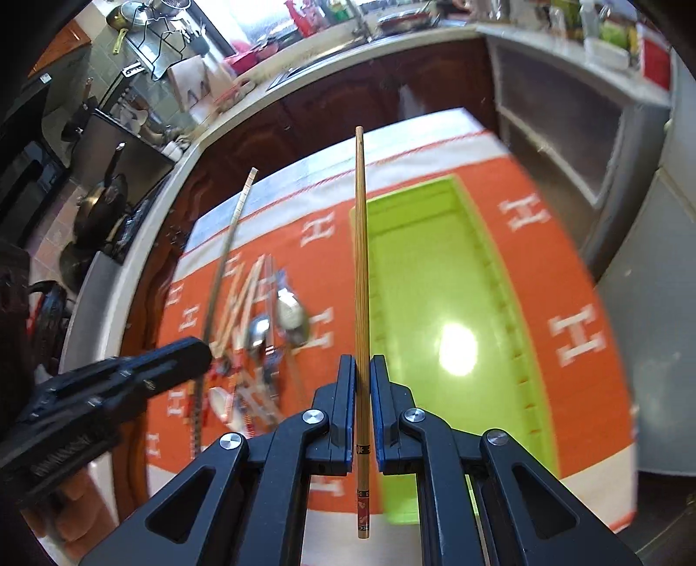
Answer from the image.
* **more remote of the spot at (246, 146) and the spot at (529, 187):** The spot at (246, 146).
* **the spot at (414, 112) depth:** 77.2 centimetres.
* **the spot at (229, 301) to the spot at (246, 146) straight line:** 75.1 centimetres.
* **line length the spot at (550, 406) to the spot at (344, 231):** 28.8 centimetres.
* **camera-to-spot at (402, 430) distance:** 7.7 centimetres.
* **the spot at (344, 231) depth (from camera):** 32.2 centimetres.
